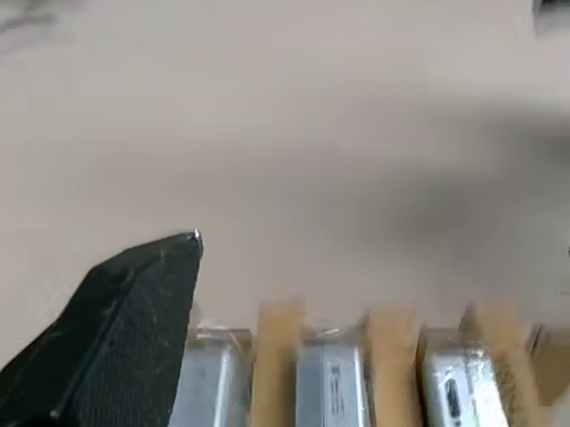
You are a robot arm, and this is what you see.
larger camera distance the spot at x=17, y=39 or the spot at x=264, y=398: the spot at x=17, y=39
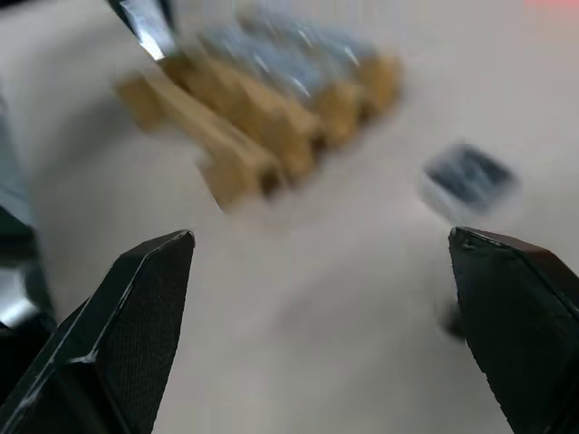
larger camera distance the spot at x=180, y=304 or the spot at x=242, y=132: the spot at x=242, y=132
